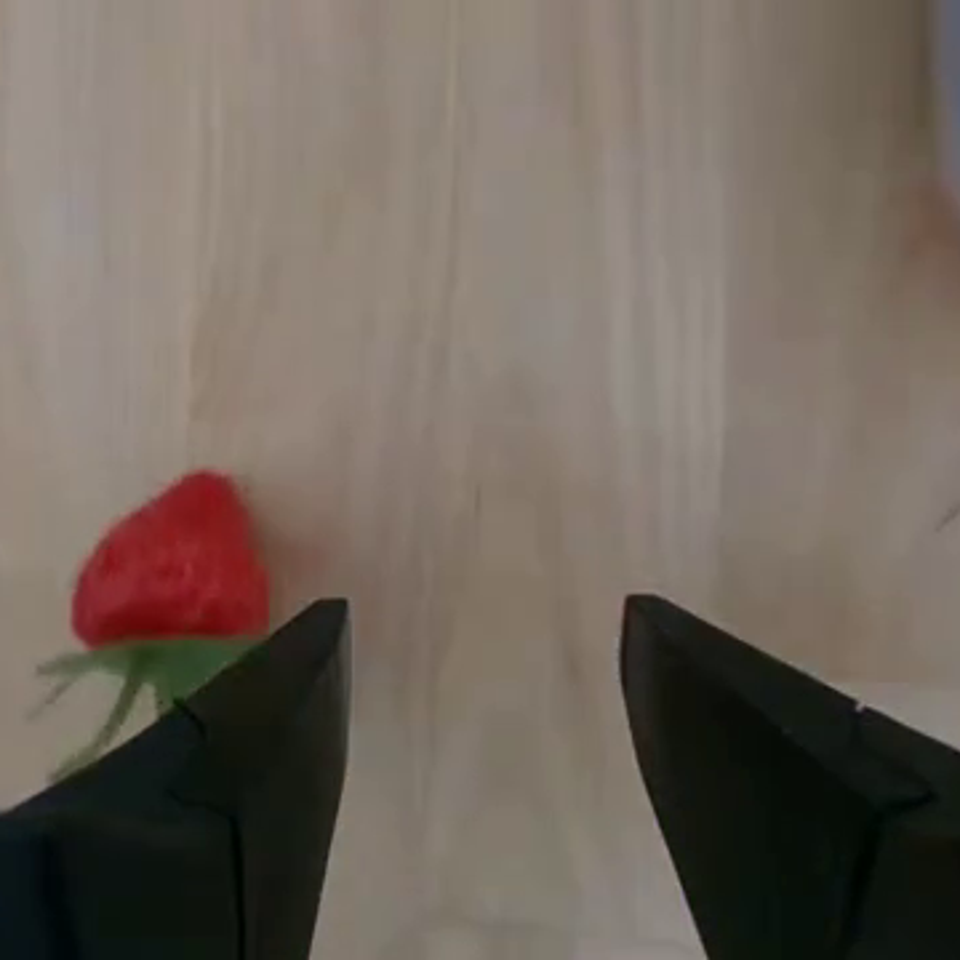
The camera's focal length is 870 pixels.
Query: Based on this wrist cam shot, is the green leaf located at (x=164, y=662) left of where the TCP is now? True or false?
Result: true
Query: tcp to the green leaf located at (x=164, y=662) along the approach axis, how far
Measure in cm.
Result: approximately 1.9 cm
